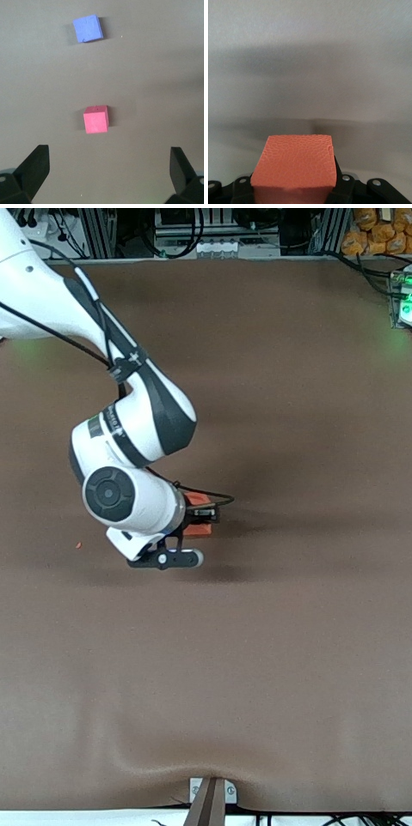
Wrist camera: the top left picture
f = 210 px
Q: offset fingertips→the purple-blue cube seen at (87, 28), gripper frame, all three axes
A: That's 8.1cm left, 16.2cm up and 37.1cm forward.
Q: For alignment with the pinkish-red cube seen at (95, 120), is a left correction of the hand required?
A: Yes.
Q: Report the distance the pinkish-red cube seen at (95, 120) lies ahead of the fingertips along the gripper's heading.
A: The pinkish-red cube seen at (95, 120): 39.7cm.
